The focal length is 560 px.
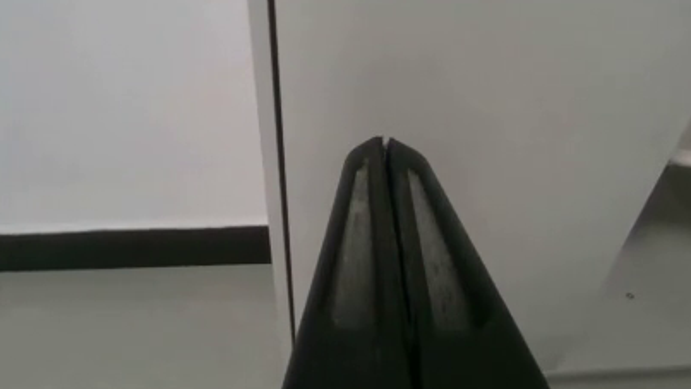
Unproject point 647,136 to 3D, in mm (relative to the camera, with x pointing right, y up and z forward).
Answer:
(168, 33, 313)

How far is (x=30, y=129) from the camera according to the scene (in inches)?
22.81

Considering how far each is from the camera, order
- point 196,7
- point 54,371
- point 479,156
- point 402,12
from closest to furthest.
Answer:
point 402,12
point 479,156
point 196,7
point 54,371

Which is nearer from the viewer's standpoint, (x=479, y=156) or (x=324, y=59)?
(x=324, y=59)

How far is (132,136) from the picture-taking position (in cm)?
59.5

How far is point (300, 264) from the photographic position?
342mm

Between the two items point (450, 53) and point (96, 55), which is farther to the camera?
point (96, 55)

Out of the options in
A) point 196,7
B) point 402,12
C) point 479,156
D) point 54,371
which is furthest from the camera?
point 54,371

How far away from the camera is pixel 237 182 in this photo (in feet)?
2.13

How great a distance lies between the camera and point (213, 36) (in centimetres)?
52.2

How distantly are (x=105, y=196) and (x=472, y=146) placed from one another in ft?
1.62

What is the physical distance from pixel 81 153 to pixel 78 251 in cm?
15.7

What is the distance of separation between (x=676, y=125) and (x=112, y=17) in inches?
18.02

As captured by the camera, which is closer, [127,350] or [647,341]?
[647,341]

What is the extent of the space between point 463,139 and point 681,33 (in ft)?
0.37

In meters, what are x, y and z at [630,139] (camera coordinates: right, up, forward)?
(0.158, 0.031, 0.313)

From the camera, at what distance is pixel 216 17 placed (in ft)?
1.68

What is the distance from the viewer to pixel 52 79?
21.33 inches

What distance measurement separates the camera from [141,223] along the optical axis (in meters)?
0.68

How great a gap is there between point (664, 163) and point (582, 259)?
8.8 cm

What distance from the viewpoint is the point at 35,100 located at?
0.56m

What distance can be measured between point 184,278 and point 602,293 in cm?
49.0

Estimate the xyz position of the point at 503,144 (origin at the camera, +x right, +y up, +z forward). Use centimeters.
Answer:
(8.5, 2.7, 30.3)
